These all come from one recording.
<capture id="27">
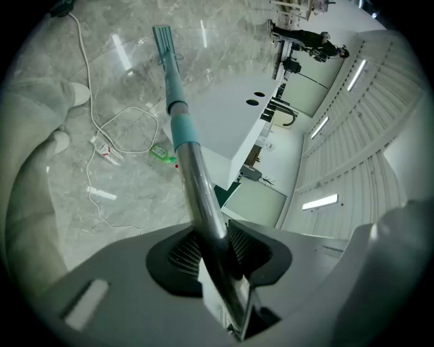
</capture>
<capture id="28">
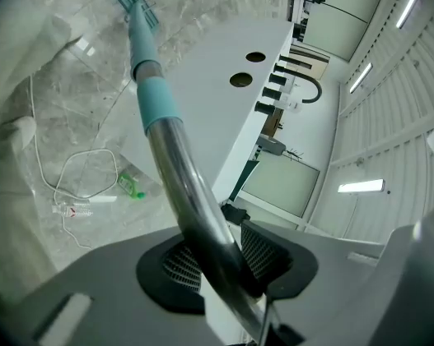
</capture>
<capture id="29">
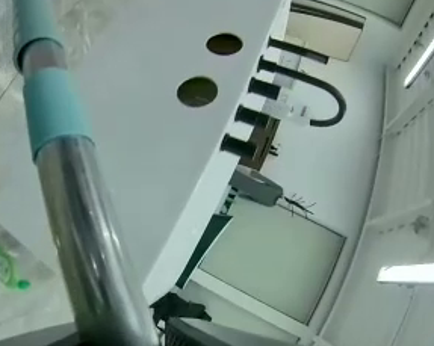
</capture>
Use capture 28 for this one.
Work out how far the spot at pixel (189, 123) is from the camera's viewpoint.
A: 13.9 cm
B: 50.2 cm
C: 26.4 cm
B
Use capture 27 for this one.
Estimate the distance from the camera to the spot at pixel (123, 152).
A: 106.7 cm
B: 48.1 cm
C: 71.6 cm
B
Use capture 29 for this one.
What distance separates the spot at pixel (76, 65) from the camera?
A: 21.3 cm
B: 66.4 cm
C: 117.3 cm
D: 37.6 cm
B
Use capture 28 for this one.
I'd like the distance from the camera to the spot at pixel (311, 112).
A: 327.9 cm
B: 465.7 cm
A
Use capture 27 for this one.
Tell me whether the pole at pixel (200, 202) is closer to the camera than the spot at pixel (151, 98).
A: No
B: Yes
B
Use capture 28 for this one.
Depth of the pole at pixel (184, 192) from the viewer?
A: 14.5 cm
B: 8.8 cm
B
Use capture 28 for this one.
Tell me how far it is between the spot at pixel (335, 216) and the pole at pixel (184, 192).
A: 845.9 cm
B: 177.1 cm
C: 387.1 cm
C
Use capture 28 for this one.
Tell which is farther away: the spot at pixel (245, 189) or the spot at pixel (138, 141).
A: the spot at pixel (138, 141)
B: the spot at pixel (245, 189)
B
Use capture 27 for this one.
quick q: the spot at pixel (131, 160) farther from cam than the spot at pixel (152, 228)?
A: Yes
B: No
B
